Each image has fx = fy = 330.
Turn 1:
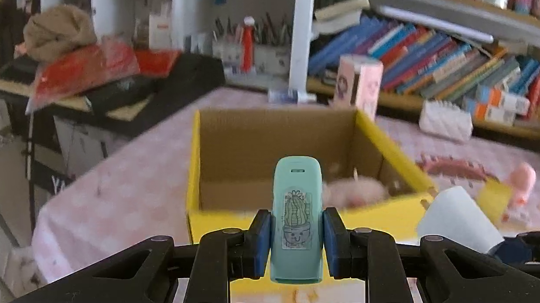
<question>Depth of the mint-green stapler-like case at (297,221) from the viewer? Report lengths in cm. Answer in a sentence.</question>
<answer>The z-distance from the camera to the mint-green stapler-like case at (297,221) is 12.5 centimetres.</answer>
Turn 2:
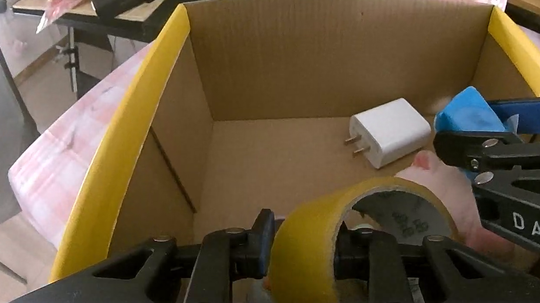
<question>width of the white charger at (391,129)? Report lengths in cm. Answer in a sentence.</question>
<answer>The width across the white charger at (391,129) works out to 5.7 centimetres.</answer>
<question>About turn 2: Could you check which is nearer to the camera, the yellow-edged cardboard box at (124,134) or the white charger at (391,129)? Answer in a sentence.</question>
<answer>Measured from the camera, the closer of the yellow-edged cardboard box at (124,134) and the white charger at (391,129) is the yellow-edged cardboard box.</answer>
